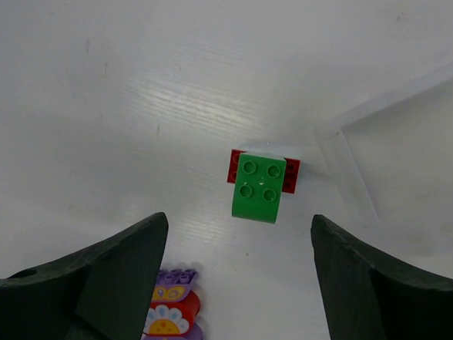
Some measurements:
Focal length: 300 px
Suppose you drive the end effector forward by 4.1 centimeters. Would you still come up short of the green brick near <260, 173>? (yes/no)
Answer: yes
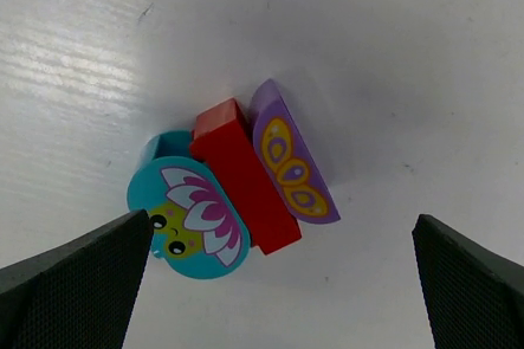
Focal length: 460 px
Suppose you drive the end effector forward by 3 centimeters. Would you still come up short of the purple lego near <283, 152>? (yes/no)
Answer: yes
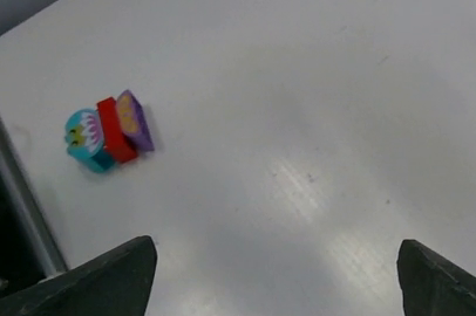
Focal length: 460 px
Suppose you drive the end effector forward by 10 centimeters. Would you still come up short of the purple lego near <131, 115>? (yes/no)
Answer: yes
